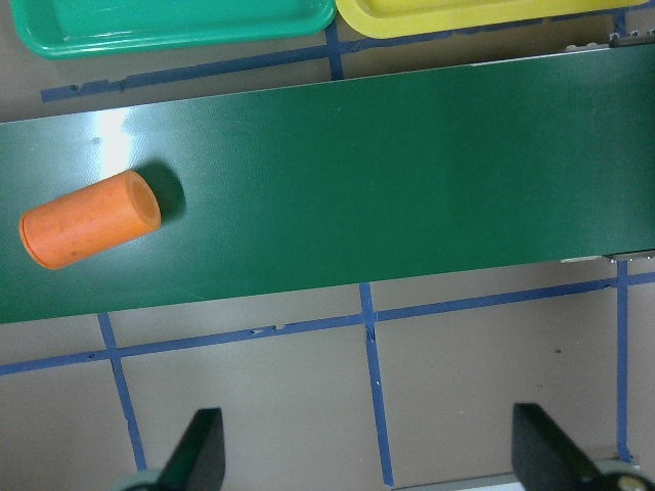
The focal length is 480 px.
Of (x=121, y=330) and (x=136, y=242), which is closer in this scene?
(x=136, y=242)

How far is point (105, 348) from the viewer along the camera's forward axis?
1.485ft

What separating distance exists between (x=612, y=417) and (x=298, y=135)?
1.368 feet

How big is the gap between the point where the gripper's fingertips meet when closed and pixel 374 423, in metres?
0.337

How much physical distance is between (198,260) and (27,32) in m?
0.221

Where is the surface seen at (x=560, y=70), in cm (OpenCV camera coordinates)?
(16.1, -12.3, 33.2)

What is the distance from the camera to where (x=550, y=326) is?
1.478 feet

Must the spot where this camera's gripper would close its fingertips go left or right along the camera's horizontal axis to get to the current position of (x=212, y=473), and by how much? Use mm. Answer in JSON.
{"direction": "left", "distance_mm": 44}

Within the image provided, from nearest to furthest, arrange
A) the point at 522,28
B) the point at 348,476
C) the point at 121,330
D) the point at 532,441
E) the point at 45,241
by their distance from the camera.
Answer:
the point at 532,441 → the point at 45,241 → the point at 522,28 → the point at 121,330 → the point at 348,476

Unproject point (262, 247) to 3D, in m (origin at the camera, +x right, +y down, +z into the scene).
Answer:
(-0.050, 0.001, 0.356)

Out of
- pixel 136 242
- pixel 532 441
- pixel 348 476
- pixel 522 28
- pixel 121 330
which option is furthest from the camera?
pixel 348 476

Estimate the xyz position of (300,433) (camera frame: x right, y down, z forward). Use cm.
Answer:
(-2.9, 18.7, 47.5)

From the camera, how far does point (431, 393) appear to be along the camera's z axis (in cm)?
46.6

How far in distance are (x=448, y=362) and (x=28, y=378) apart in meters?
0.407

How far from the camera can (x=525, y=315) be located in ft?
1.469

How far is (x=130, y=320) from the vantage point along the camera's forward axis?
44.6cm

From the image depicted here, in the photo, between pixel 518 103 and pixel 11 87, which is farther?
pixel 11 87

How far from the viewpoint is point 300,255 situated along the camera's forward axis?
0.357 meters

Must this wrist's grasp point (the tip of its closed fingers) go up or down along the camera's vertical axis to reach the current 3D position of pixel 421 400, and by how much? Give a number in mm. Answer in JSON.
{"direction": "down", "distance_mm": 94}

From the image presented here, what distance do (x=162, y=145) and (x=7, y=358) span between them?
284 mm

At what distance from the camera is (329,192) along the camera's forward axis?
13.72 inches

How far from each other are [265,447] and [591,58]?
1.444ft

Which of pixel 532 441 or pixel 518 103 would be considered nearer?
pixel 532 441

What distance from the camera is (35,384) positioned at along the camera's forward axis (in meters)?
0.461

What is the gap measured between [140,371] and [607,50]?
1.551ft

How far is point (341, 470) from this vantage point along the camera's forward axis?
0.485 meters

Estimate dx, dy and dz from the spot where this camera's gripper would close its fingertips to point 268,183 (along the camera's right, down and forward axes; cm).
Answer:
(-5.6, -10.3, 18.7)
